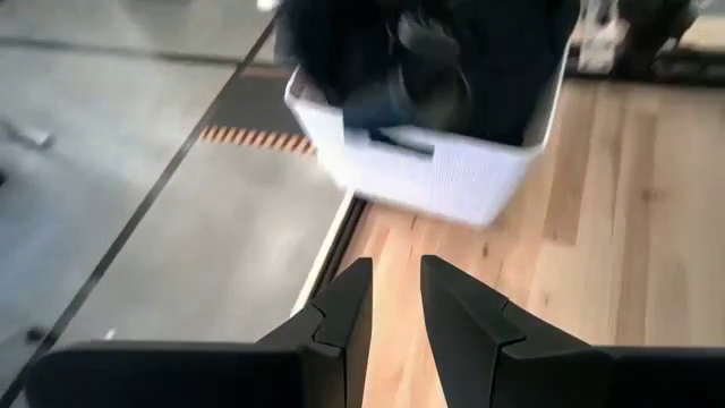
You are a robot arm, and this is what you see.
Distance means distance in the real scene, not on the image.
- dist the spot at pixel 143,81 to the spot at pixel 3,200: 1.17 metres
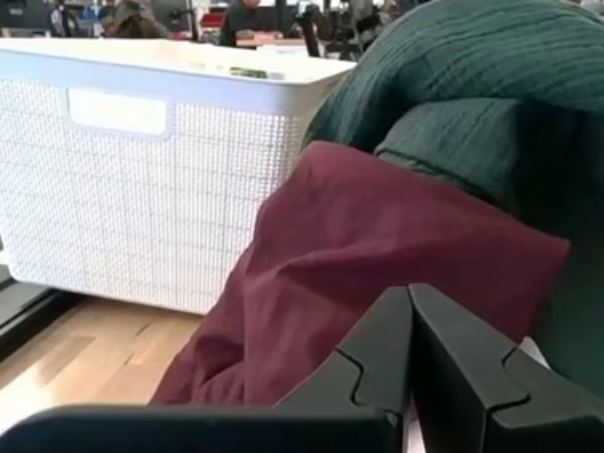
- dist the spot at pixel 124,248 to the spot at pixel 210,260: 0.08 metres
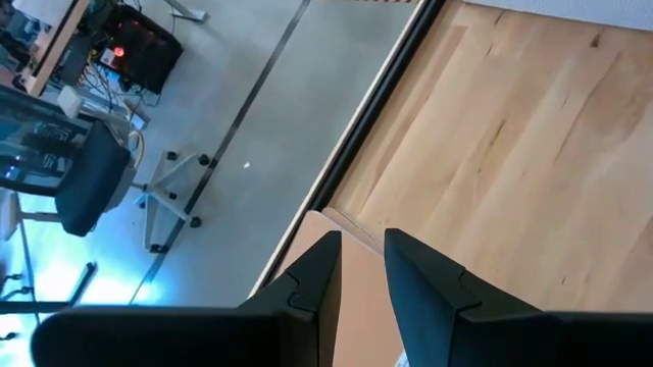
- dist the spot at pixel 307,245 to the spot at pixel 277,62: 1.87 metres
